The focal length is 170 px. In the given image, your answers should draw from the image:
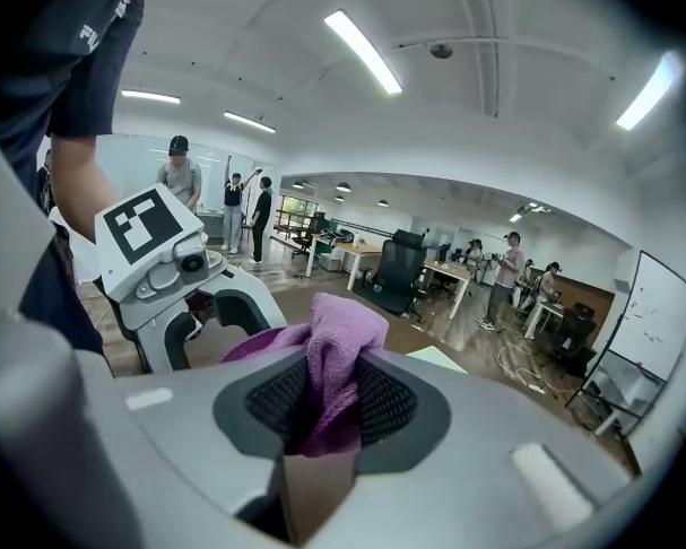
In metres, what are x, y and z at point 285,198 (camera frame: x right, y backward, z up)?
(-1.936, -5.234, 2.558)

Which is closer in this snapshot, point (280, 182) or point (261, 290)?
point (261, 290)

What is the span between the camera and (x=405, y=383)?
6.2 centimetres

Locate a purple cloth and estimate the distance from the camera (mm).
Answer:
[340, 348], 85 mm

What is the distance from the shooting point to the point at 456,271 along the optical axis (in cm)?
267.4

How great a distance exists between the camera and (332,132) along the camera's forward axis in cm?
336.9

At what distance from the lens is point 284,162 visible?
4.769m

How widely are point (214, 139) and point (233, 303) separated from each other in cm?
588.1

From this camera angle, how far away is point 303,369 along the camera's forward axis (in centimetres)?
8.6

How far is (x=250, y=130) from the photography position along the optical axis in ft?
11.959

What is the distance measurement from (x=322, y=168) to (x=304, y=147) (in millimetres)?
1174

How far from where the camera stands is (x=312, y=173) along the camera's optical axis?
4111mm

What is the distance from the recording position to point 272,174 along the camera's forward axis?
4733 mm

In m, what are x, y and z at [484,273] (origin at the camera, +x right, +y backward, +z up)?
(4.547, -4.642, -0.042)

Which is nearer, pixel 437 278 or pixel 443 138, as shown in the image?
pixel 443 138

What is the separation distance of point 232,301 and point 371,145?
12.642ft

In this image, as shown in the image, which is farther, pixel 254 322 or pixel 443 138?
pixel 443 138

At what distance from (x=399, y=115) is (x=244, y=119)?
3.294 metres
